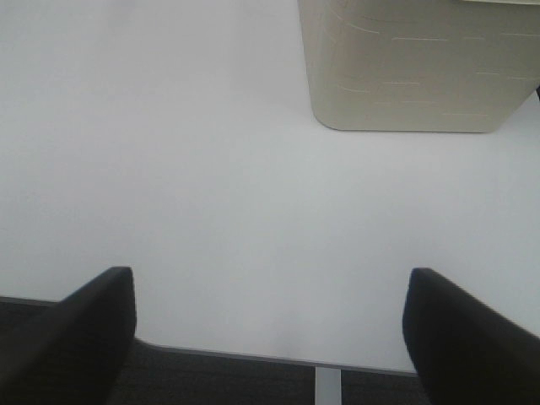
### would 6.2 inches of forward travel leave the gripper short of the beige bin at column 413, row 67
yep

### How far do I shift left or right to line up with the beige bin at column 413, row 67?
5.1 inches to the right

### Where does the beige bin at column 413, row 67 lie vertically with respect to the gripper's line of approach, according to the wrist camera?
1.5 inches up

